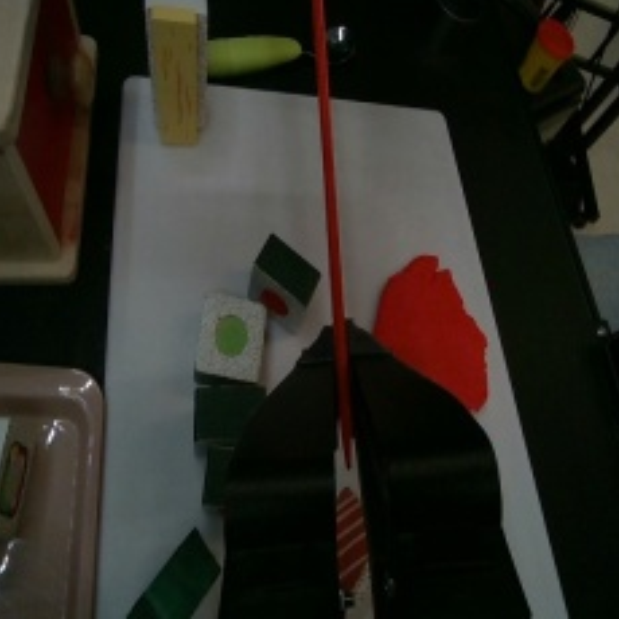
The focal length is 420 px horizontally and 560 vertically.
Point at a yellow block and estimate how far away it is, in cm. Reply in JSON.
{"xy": [173, 30], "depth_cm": 24.6}
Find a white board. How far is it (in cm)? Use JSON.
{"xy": [189, 222], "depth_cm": 28.8}
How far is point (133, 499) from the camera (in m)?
0.225
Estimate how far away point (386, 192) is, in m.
0.343
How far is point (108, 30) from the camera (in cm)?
32.4
